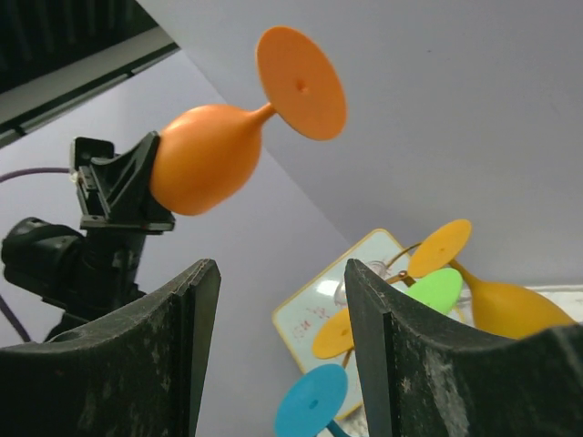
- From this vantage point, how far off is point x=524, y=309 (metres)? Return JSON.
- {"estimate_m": 0.330}
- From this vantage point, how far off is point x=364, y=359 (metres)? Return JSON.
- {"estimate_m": 0.107}
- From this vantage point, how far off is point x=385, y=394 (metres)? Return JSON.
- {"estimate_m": 0.082}
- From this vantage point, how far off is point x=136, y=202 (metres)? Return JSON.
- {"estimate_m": 0.304}
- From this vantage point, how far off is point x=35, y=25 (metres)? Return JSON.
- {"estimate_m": 2.060}
